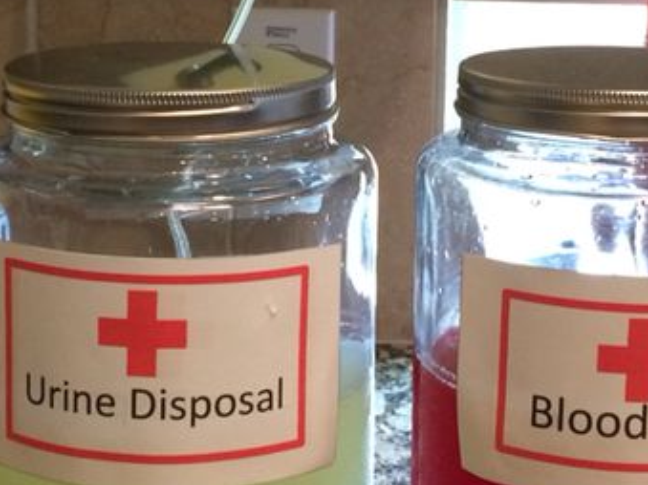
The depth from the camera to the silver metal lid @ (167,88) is 79.6 cm.
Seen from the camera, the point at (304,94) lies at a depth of 82.0 cm.
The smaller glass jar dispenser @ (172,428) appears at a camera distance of 79.5 cm.
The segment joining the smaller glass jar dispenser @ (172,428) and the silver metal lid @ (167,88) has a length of 13.5 cm.
